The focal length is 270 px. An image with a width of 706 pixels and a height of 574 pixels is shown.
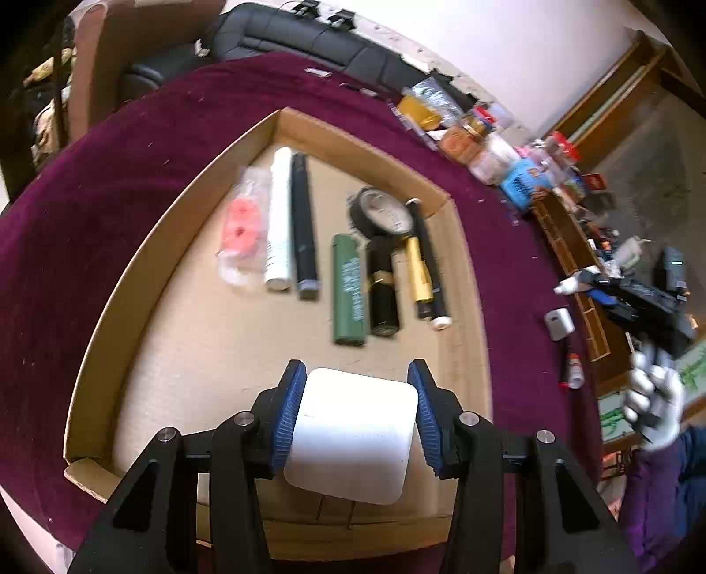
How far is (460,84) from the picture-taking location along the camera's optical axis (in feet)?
4.004

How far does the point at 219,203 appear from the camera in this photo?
0.162 metres

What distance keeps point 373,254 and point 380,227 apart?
0.093ft

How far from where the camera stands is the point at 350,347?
159mm

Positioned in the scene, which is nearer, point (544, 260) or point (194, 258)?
point (194, 258)

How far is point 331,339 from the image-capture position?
156 millimetres

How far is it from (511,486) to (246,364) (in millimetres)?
237

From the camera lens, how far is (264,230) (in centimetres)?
15.5

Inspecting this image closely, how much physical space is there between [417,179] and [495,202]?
337 mm

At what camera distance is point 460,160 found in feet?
1.609

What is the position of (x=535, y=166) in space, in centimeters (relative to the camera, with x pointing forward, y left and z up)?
(44.2, -39.5, 28.8)

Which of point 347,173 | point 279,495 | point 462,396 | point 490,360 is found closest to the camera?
point 279,495

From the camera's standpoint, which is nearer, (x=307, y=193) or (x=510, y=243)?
(x=307, y=193)

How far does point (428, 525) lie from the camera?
11.6cm

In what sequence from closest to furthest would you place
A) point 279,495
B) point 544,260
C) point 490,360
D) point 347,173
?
point 279,495 < point 490,360 < point 347,173 < point 544,260

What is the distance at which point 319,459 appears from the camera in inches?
3.23

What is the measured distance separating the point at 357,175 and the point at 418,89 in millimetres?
1335

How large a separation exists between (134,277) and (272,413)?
0.088 meters

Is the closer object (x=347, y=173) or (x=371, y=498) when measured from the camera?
(x=371, y=498)

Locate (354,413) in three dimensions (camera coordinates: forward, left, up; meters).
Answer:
(0.090, 0.000, -0.041)

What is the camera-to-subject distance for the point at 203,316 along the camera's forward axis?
124 millimetres

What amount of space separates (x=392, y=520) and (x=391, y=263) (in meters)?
0.169

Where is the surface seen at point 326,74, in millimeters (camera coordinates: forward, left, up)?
(445, 62, 494)
